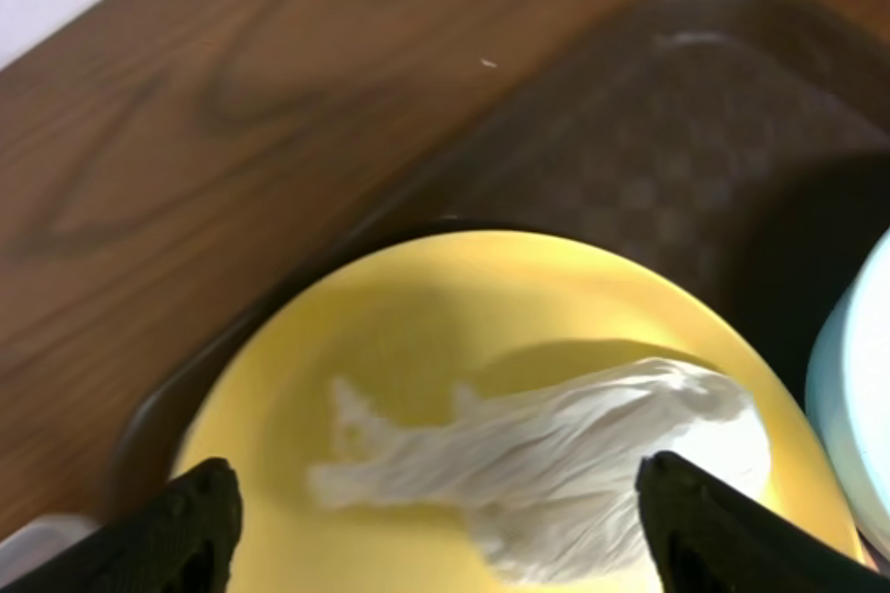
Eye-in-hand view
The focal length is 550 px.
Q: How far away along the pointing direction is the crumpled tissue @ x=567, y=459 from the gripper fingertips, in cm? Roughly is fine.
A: Approx. 4 cm.
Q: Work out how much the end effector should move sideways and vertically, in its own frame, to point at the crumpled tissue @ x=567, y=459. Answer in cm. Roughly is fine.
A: Right by 3 cm, down by 3 cm.
